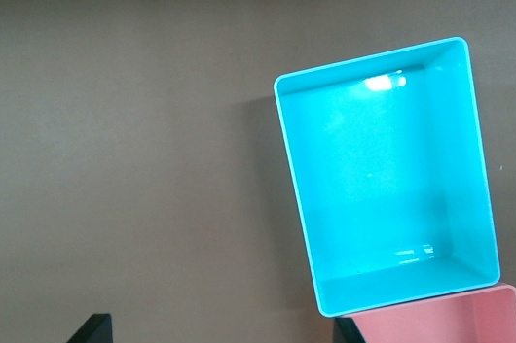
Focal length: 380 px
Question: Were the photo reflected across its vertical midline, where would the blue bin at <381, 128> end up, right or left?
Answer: Left

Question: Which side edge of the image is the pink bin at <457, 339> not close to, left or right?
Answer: Left

